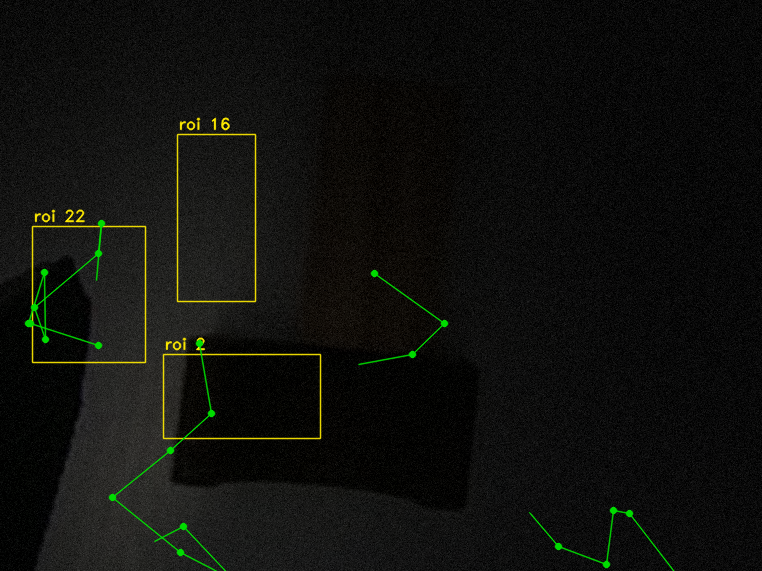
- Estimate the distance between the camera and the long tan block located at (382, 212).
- I'd estimate 11.4 inches.
